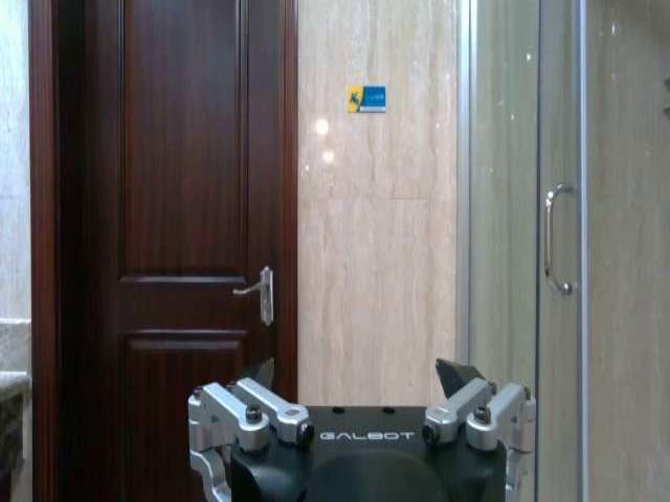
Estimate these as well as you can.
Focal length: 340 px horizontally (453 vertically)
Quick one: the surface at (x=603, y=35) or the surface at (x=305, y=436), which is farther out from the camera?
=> It's the surface at (x=603, y=35).
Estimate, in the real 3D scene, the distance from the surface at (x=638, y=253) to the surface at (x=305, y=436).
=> That's roughly 54.4 inches.
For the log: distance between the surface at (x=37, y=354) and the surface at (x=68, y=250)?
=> That's roughly 9.8 inches.
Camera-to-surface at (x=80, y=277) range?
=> Somewhere near 44.3 inches.
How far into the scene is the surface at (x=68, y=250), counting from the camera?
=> The camera is 42.5 inches from the surface at (x=68, y=250).
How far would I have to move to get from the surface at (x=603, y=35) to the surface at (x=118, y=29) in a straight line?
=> Best guess: 63.2 inches.
